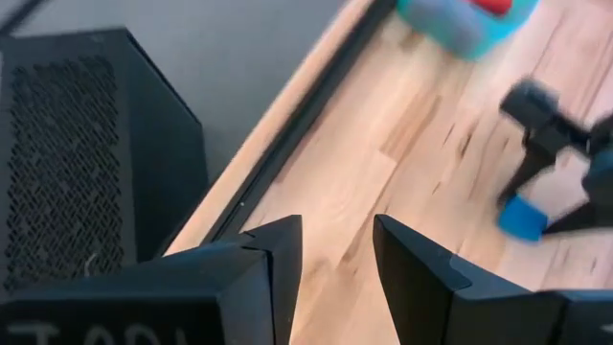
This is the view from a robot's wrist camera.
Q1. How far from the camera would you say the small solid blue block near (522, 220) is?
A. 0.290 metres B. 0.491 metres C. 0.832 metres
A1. A.

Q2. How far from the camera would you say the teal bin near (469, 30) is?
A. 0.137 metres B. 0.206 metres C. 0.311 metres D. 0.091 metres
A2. C.

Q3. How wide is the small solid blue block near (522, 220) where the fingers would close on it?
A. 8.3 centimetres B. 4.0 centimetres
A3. B.

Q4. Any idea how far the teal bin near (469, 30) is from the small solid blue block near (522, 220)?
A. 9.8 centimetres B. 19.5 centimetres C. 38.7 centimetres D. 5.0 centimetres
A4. B.

